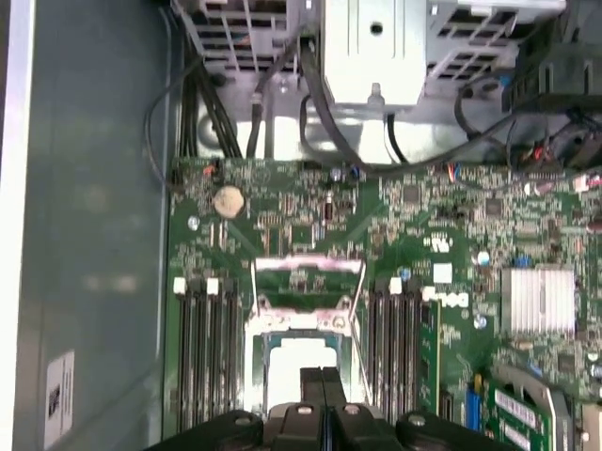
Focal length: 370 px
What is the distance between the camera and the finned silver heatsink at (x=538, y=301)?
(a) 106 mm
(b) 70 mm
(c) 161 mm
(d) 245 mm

(d) 245 mm

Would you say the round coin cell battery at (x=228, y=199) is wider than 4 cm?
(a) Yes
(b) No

(b) No

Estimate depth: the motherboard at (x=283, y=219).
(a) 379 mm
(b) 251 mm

(b) 251 mm

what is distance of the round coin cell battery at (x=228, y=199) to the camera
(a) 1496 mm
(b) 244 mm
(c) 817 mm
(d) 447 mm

(b) 244 mm

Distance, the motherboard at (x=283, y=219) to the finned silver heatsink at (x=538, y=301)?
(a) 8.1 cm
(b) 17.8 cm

(b) 17.8 cm

